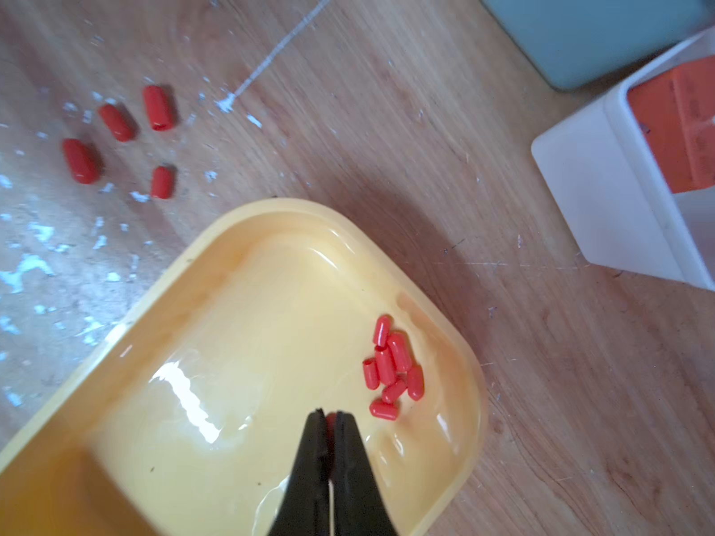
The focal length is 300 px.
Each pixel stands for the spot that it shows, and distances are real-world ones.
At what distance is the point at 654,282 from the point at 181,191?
34.5cm

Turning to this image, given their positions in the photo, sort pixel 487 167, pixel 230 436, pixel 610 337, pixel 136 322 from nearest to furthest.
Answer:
1. pixel 136 322
2. pixel 230 436
3. pixel 487 167
4. pixel 610 337

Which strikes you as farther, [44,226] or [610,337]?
[610,337]

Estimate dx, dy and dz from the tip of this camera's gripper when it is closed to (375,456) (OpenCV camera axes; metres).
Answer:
(0.016, 0.070, 0.111)

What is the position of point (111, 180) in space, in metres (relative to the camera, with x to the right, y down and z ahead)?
(-0.154, -0.051, 0.177)

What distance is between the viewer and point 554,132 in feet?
0.634

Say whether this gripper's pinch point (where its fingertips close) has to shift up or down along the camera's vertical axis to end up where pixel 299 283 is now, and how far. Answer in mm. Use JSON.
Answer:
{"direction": "up", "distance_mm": 39}

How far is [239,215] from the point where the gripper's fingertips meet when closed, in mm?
92

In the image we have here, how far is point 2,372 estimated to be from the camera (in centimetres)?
17.2

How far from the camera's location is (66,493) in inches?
6.76

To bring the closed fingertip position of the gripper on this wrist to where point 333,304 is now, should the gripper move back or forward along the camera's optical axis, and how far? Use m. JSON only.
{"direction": "forward", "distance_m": 0.105}

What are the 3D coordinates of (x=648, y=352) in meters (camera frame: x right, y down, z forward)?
(0.220, 0.060, 0.244)

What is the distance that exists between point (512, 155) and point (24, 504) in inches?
13.65

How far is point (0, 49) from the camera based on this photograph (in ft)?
0.540

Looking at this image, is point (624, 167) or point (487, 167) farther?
point (487, 167)

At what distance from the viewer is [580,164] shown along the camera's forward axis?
18.8 centimetres

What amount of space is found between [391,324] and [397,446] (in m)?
0.076

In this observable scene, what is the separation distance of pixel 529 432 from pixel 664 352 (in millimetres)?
122

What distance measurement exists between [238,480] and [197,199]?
0.173 metres

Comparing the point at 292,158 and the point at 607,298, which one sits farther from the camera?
the point at 607,298

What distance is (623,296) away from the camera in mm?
239

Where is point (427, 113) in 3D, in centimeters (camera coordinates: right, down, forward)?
(4.7, -9.9, 20.8)

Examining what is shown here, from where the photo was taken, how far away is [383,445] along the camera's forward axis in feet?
0.680

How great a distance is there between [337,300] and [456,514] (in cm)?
17.0

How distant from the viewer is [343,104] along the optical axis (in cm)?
19.9

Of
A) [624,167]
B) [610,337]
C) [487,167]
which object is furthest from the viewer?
[610,337]

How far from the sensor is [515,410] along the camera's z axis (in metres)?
0.228
